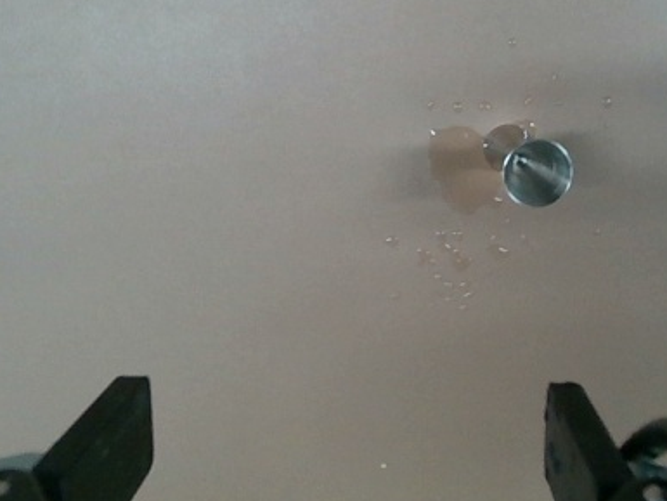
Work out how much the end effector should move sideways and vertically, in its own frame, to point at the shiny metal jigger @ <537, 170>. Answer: 0.111 meters to the right; 0.029 meters up.
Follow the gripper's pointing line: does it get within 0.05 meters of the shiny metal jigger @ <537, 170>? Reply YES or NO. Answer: NO
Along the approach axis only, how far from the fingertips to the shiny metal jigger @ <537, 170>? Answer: About 0.305 meters.
